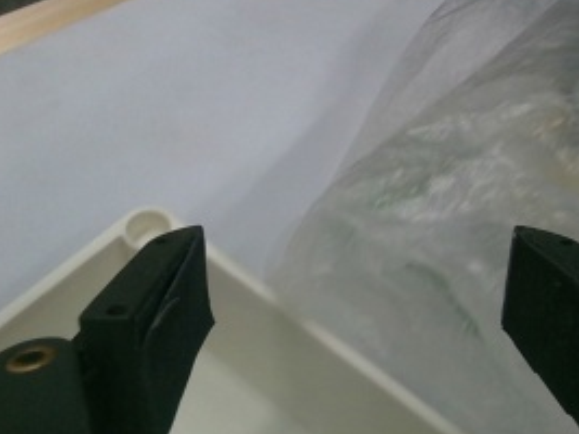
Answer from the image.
Tell me the distance from the viewpoint to the point at (x=211, y=346).
About 0.223 m.

Does the camera see the point at (x=335, y=352) at a greater distance than the point at (x=3, y=50)? Reply YES or NO.
NO

Compare the point at (x=248, y=59) with the point at (x=298, y=426): which one is closer to the camera?
Going with the point at (x=298, y=426).

How far apart, point to point, are the point at (x=324, y=430) and the point at (x=211, y=346)?
Close to 0.065 m.

Would you say the point at (x=68, y=313) or the point at (x=324, y=430) is farther from the camera?
The point at (x=324, y=430) is more distant.

